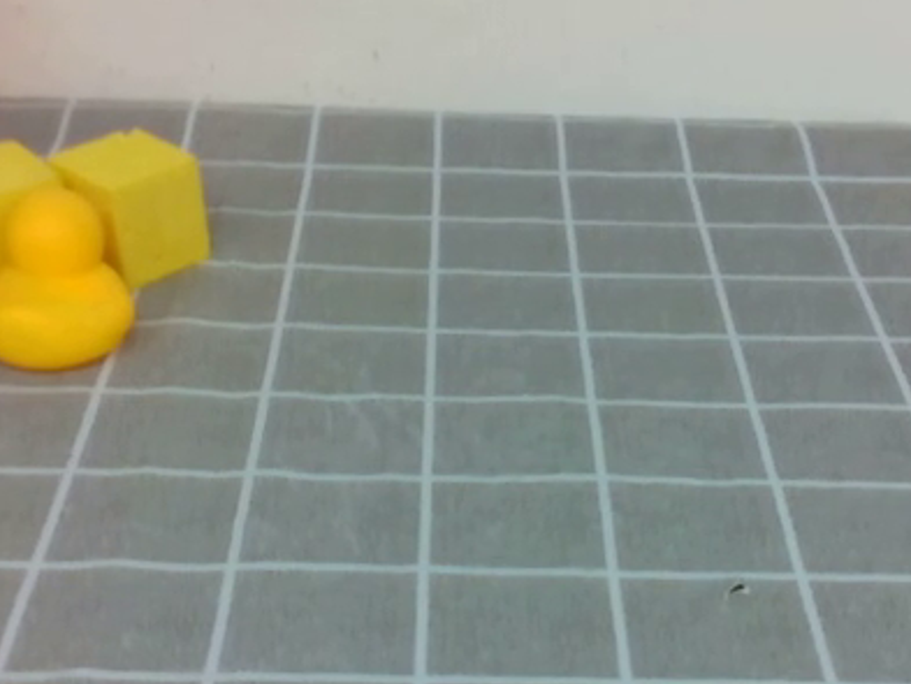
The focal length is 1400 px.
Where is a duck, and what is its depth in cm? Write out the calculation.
Pixel: (54, 311)
Endpoints: (11, 213), (75, 368)
Size in pixels = √((75 - 11)² + (368 - 213)²) = 168 px
True size ≈ 4.8 cm
Distance from the camera = focal length · true size / size in pixels = 1400 · 4.8 / 168 = 40.0 cm
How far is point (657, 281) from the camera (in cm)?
48.1
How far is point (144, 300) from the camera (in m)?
0.452
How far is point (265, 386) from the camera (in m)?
0.421
